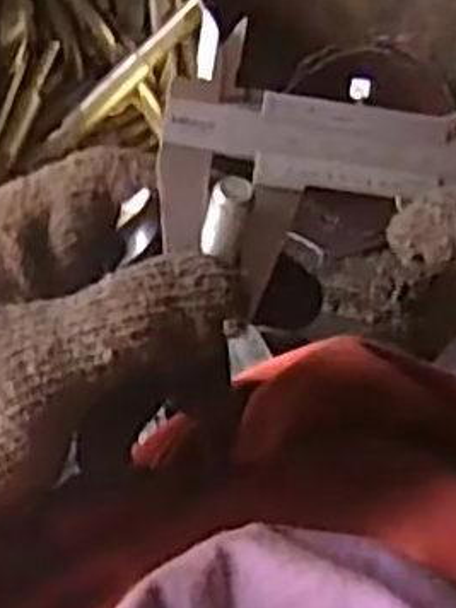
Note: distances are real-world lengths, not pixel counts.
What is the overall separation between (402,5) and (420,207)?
26.5 centimetres

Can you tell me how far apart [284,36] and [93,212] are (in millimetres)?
256

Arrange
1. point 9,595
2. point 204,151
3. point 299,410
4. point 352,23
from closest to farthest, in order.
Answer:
1. point 204,151
2. point 9,595
3. point 299,410
4. point 352,23

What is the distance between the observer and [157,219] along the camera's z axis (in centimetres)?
29.5

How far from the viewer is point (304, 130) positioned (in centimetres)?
29.0

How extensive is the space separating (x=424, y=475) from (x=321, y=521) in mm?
37

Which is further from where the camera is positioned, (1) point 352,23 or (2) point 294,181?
(1) point 352,23

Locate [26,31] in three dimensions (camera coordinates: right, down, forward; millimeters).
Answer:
(-99, -134, 478)

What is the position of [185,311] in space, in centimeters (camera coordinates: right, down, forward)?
(-1.2, 0.2, 27.9)

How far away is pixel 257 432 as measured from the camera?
0.37 metres

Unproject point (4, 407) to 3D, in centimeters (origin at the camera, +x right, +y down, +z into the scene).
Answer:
(-6.1, 2.8, 27.2)

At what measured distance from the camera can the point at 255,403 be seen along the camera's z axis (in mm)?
379

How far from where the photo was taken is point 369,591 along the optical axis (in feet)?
0.82

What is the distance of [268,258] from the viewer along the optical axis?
0.972ft

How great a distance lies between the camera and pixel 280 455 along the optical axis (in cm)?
36.2

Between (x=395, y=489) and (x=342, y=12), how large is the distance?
0.896 feet

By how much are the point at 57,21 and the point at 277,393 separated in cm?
23.0

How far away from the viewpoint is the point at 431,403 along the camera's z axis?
39.3 centimetres

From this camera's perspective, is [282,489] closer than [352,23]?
Yes

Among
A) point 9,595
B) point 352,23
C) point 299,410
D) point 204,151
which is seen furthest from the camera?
point 352,23

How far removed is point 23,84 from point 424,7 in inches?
8.38

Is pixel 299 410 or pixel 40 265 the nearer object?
pixel 40 265

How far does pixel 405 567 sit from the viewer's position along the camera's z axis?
291 millimetres
